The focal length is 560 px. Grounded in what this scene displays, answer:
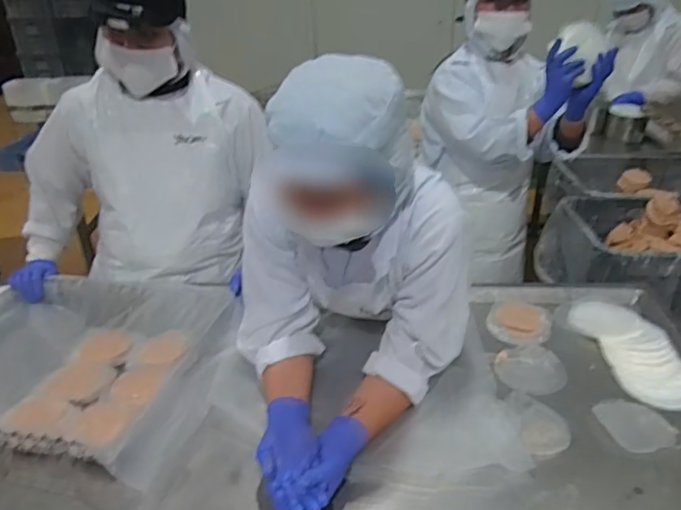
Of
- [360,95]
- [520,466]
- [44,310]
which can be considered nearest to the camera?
[360,95]

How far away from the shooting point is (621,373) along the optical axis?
3.312 ft

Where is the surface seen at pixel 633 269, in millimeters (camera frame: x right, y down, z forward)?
(673, 34, 1279)

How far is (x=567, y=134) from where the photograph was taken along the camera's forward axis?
1.502m

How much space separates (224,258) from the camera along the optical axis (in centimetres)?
137.4

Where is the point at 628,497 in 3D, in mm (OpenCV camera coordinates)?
(393, 331, 761)

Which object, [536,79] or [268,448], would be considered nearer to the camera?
[268,448]

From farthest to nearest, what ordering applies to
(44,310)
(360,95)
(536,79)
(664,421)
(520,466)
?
(536,79)
(44,310)
(664,421)
(520,466)
(360,95)

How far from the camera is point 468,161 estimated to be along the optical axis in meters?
1.518

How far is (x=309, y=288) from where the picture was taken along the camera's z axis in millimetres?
1024

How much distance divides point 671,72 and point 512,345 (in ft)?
6.542

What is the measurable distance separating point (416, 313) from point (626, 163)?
137.6 centimetres

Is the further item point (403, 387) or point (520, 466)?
point (403, 387)

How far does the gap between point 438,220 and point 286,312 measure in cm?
31.5

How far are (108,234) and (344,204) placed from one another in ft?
2.464

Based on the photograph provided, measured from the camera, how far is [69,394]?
926 mm

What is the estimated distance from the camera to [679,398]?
93.0 centimetres

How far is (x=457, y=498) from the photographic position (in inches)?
30.44

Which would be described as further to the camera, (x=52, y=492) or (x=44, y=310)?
(x=44, y=310)

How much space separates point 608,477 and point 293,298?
558 mm

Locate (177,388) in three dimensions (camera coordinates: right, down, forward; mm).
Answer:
(-273, 225, 943)

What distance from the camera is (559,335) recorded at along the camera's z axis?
109.4 centimetres

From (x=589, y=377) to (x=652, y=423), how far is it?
0.129 m
